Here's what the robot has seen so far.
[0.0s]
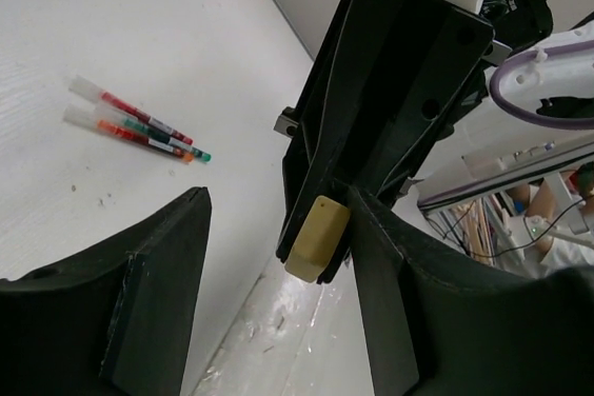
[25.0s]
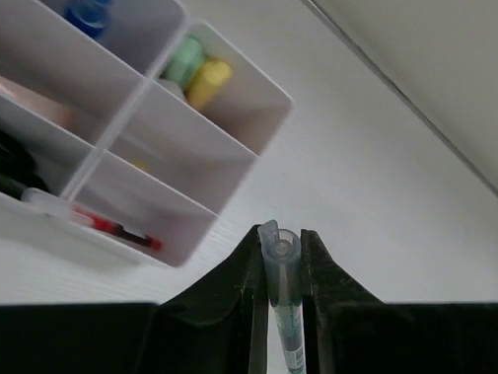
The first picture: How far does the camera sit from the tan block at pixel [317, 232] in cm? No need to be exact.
approximately 13 centimeters
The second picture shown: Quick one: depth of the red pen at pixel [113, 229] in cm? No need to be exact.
approximately 28 centimeters
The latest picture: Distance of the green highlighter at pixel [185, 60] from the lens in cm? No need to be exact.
approximately 26 centimeters
